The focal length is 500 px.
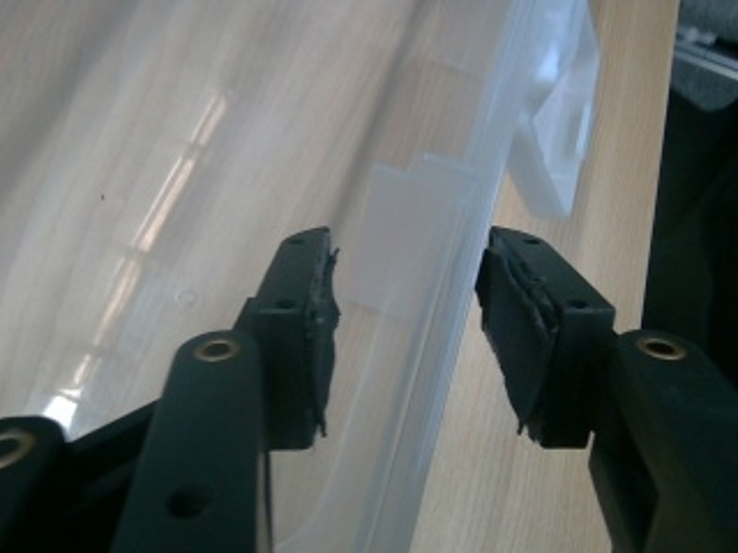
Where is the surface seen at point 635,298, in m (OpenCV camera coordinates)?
(0.109, 0.009, 0.203)

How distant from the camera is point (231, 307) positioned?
0.182 meters

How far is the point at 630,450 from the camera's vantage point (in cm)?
7.0

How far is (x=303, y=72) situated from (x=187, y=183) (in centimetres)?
7.2

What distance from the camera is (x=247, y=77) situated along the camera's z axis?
21.5 centimetres

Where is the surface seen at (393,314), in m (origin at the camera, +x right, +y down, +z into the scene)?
(0.009, 0.014, 0.189)

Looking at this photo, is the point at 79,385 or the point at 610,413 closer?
the point at 610,413

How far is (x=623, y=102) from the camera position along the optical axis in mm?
237

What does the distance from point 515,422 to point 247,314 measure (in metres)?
0.133

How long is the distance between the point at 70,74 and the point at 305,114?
0.097m

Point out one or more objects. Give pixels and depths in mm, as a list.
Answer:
- counter (529, 494): 174 mm

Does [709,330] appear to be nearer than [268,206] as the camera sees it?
No

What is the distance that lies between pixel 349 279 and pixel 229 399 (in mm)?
129

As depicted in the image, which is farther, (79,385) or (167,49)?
(167,49)

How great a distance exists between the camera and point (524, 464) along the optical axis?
0.177 metres

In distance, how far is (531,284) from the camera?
0.283 feet

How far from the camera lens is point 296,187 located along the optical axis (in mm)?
200

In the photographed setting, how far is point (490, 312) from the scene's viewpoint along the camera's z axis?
10.4cm
